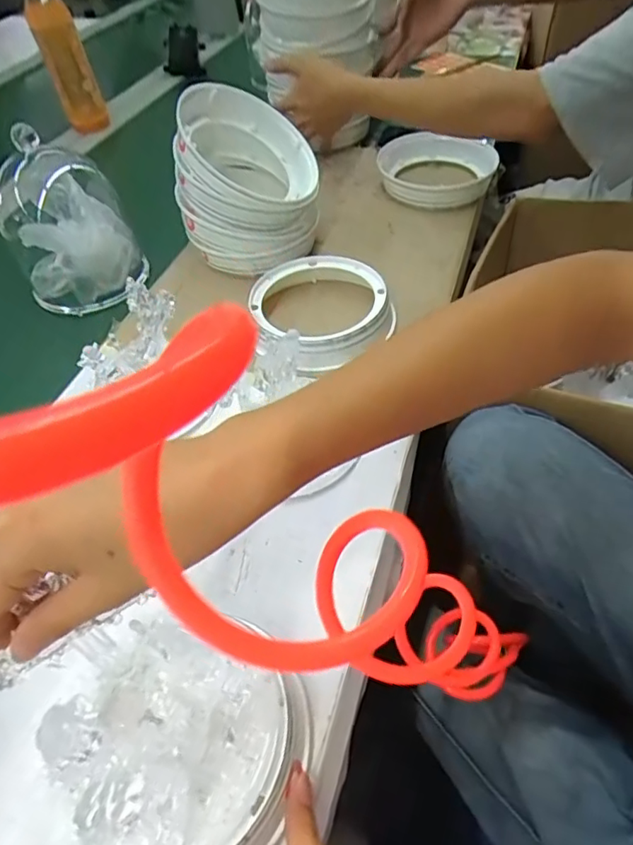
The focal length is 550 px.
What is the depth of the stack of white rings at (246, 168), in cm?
62.6
